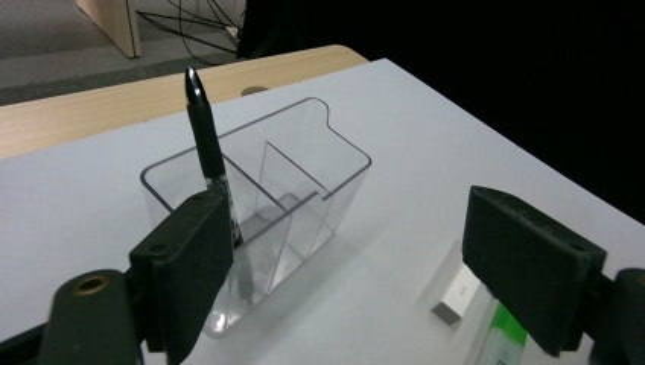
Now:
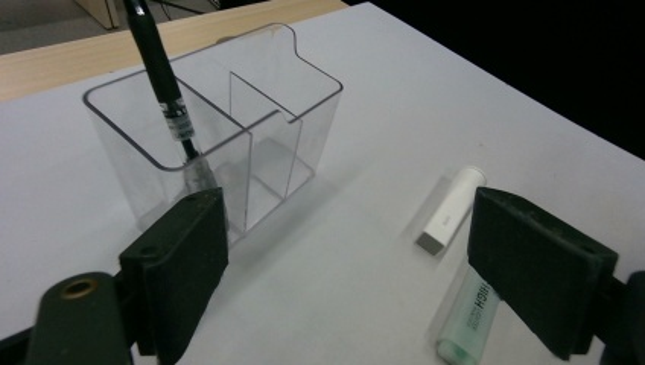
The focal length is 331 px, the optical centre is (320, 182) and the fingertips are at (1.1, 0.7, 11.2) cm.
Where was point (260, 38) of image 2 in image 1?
[296, 112]
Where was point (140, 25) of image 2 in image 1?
[199, 111]
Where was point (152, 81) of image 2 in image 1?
[201, 159]
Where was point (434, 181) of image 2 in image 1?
[448, 246]
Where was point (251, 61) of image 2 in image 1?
[287, 132]
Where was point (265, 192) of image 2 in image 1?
[290, 254]
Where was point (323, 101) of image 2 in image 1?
[353, 176]
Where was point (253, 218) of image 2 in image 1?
[276, 279]
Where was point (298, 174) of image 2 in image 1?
[321, 236]
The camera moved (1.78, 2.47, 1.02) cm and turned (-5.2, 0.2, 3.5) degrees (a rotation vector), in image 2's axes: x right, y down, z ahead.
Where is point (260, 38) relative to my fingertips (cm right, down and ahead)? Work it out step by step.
Match in image 1: (296, 112)
Lens distortion: small
Without the rotation = (296, 112) rotated by (5.2, -0.2, -3.5) degrees = (289, 82)
Parallax in y = 82 - 38 = 44 px
Pixels from centre = 82 - 182 = -100 px
Depth = (focal length * move down - pixels from centre * move ahead) / parallax = (331 * 2.47 - (-100) * 1.02) / 44 = (817.57 - (-102)) / 44 = 919.57 / 44 = 20.9 cm
Right of the camera = (x - centre x) * depth / focal length = (260 - 320) * 20.9 / 331 = -3.8 cm
Down from the camera = (y - centre y) * depth / focal length = (38 - 182) * 20.9 / 331 = -9.1 cm
From the fingertips = (right, down, depth) - fingertips = (-3.8, -9.1, 20.9) - (1.1, 0.7, 11.2) = (-4.9, -9.8, 9.7) cm
Is that point where the fingertips would close? no
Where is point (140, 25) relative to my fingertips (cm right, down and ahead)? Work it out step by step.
Match in image 1: (199, 111)
Lens distortion: small
Without the rotation = (199, 111) rotated by (5.2, -0.2, -3.5) degrees = (190, 87)
Parallax in y = 87 - 25 = 62 px
Pixels from centre = 87 - 182 = -95 px
Depth = (focal length * move down - pixels from centre * move ahead) / parallax = (331 * 2.47 - (-95) * 1.02) / 62 = (817.57 - (-96.9)) / 62 = 914.47 / 62 = 14.7 cm
Right of the camera ≈ -8.1 cm
Down from the camera ≈ -7.1 cm
From the fingertips = (right, down, depth) - fingertips = (-8.1, -7.1, 14.7) - (1.1, 0.7, 11.2) = (-9.2, -7.8, 3.5) cm
Is that point where the fingertips would close? no
